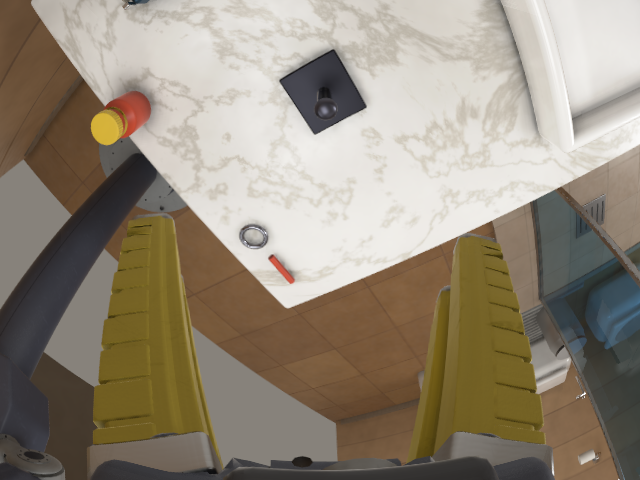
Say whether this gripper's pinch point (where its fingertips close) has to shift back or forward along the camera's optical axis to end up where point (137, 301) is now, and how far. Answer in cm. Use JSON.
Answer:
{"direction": "back", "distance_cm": 6.6}

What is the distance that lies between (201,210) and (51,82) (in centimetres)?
91.2

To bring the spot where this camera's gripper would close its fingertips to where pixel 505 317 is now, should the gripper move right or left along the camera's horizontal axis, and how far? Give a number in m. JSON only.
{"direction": "right", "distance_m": 0.059}

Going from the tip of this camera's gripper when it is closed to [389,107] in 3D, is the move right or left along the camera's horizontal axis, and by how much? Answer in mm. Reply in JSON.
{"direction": "right", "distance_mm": 106}

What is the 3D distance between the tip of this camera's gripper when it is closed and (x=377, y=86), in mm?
384

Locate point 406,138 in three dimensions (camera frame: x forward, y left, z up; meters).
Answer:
(0.489, -0.136, 0.160)

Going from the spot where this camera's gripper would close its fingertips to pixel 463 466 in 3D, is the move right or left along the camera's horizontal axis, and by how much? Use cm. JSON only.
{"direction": "right", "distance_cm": 1.8}

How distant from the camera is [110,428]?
0.048m

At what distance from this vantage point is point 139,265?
9.5cm

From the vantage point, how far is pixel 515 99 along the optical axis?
43.8cm

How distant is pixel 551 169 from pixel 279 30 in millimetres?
538

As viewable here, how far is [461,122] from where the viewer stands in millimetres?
469

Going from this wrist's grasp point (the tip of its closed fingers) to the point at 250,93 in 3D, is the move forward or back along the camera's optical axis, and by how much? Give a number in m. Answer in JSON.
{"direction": "forward", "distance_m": 0.295}

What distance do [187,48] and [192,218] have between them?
119.2 centimetres

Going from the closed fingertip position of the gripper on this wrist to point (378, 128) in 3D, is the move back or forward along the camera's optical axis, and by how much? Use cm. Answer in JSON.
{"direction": "forward", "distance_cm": 33.3}

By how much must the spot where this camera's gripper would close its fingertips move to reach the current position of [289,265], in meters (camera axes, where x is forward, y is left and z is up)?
(0.502, 0.059, -0.040)

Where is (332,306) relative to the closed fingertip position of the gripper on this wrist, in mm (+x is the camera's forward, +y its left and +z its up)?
(1744, -75, -377)

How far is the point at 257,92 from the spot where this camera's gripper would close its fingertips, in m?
0.382

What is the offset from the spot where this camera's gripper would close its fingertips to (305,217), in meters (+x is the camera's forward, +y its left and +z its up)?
(0.433, 0.024, 0.050)

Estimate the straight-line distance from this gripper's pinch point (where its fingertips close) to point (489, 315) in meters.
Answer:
0.079
